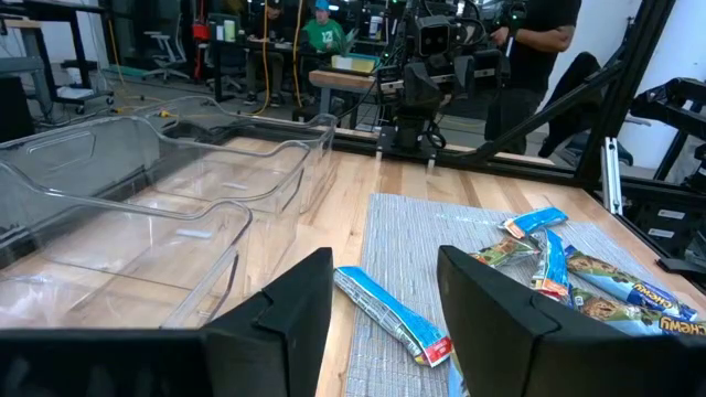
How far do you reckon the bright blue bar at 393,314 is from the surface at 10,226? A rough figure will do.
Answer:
Somewhere around 39cm.
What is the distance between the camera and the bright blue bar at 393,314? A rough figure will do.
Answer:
Roughly 30cm from the viewpoint.
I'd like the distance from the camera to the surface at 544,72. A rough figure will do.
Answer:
The surface at 544,72 sits about 223cm away.
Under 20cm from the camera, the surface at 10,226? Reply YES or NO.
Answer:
NO.
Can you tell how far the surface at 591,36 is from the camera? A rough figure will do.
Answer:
About 315cm from the camera.
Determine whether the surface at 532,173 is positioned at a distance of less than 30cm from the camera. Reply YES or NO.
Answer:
NO.
